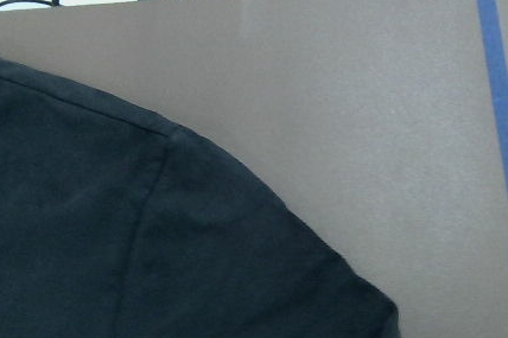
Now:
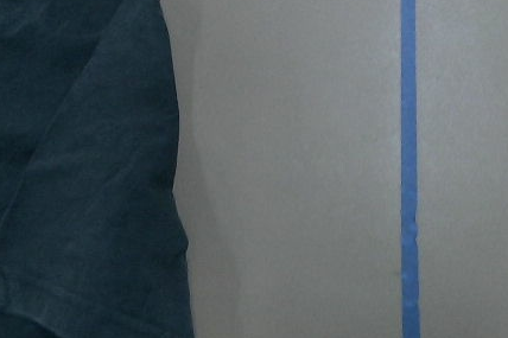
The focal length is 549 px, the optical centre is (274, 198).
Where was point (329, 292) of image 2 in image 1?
out of view
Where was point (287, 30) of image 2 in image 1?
[343, 191]
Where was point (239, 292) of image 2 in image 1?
out of view
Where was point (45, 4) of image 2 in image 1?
out of view
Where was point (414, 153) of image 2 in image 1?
out of view
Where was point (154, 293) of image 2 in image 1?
out of view
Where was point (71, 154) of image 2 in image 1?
out of view
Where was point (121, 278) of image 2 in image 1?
out of view
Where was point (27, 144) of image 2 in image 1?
out of view
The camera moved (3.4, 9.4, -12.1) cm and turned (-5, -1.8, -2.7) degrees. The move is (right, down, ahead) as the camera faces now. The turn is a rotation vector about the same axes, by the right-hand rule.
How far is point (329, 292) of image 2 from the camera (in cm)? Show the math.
Match in image 1: out of view, so can't triangulate
Depth by eye ≈ 32.8 cm
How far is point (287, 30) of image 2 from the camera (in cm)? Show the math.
Match in image 1: (343, 191)
Lens distortion: small
Without the rotation = (343, 191) rotated by (5, 1.8, 2.7) degrees = (362, 146)
Parallax in y = 146 - 30 = 116 px
Pixels from centre = 146 - 198 = -52 px
Depth = (focal length * move down - pixels from centre * move ahead) / parallax = (549 * 9.4 - (-52) * (-12.1)) / 116 = (5160.6 - 629.2) / 116 = 4531.4 / 116 = 39.1 cm
